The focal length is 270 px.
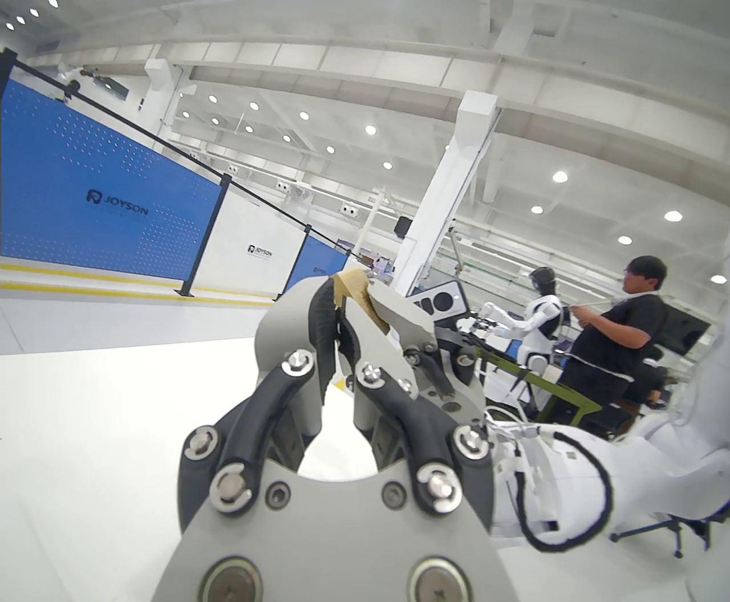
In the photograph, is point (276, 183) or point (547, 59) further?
point (276, 183)

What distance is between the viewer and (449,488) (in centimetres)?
6.6

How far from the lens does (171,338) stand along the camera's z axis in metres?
1.85

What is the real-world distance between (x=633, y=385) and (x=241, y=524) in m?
2.41

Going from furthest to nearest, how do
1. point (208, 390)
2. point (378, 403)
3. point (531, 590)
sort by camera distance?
point (531, 590) → point (208, 390) → point (378, 403)

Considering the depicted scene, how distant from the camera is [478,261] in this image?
7023mm

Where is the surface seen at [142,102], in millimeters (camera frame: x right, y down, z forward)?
(-4963, -4942, 6251)

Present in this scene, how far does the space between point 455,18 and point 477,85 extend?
44.52 inches

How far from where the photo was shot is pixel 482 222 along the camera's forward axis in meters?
7.03

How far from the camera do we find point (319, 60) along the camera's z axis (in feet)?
15.73

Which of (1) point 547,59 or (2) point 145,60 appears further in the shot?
(2) point 145,60

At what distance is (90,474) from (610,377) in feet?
7.45

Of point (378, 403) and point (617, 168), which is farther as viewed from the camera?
point (617, 168)

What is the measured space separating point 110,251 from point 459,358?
2445 mm

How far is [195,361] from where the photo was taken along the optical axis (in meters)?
0.53

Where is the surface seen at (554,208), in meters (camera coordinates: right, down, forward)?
(4.811, -2.204, 6.055)

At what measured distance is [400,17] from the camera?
4.13m

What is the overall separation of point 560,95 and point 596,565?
509.6 cm

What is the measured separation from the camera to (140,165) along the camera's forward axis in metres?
1.77

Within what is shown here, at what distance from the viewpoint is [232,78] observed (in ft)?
20.27

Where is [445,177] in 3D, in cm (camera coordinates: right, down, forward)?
(168.7, -212.3, 451.0)

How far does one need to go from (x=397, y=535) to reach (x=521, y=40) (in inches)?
227.21

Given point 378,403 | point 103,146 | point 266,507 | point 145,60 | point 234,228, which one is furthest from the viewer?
point 145,60
